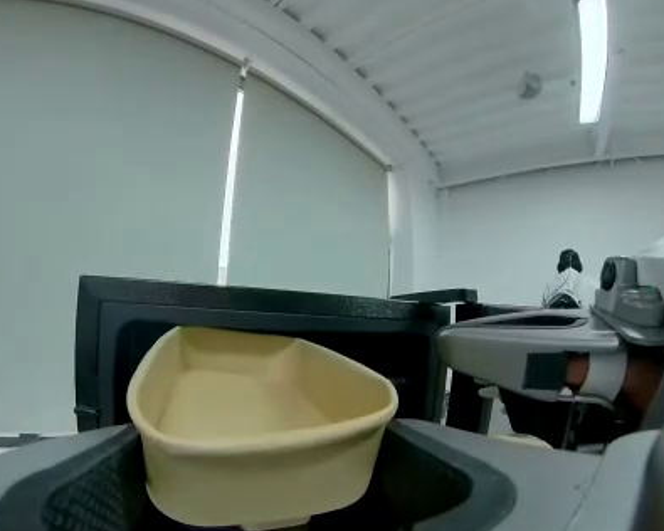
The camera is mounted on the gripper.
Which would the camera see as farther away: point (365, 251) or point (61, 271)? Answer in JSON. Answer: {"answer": "point (365, 251)"}
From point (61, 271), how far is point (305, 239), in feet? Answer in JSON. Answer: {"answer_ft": 4.3}
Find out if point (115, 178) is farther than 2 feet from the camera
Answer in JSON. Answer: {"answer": true}
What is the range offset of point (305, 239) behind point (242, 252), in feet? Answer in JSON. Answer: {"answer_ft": 1.2}
